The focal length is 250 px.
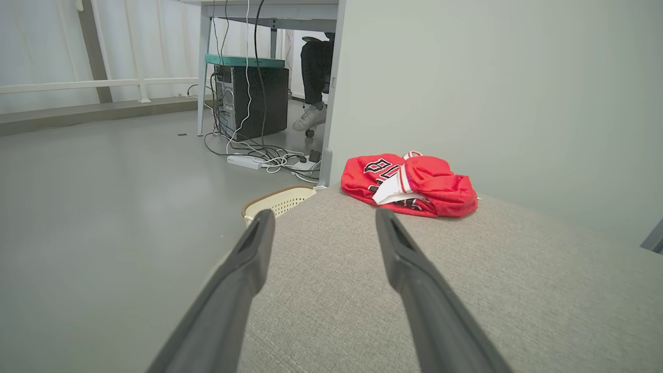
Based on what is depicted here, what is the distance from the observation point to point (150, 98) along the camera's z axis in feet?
6.55

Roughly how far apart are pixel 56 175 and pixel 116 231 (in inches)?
24.77

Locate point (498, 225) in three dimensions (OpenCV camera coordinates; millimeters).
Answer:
(259, 40, 390)

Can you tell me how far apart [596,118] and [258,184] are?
48.01 inches

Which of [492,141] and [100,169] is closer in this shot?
[492,141]

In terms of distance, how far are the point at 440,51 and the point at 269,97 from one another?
1.34 m

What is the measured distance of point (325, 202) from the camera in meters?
0.43

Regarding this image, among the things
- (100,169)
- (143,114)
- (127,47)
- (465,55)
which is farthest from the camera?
(143,114)

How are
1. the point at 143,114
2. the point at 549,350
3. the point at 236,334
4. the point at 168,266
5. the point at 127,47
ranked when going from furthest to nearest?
the point at 143,114 > the point at 127,47 > the point at 168,266 > the point at 549,350 > the point at 236,334

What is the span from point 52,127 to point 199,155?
1094mm

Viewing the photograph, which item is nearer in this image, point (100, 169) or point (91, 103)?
point (100, 169)

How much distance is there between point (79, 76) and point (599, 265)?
8.437 feet

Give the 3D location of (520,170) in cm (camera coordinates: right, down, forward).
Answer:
(53.2, -8.2, 70.5)

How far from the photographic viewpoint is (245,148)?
161.7 cm

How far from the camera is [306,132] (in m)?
1.98

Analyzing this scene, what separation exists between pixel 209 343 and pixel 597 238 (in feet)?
1.90

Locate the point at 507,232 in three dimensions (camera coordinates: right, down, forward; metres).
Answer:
(0.262, 0.050, 0.372)

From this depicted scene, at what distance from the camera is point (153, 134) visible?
169.3 centimetres

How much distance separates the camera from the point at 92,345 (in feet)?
1.77

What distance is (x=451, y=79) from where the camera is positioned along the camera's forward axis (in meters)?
0.72

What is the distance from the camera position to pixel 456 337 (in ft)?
0.18

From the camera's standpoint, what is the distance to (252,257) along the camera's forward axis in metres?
0.08

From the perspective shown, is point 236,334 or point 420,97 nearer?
point 236,334
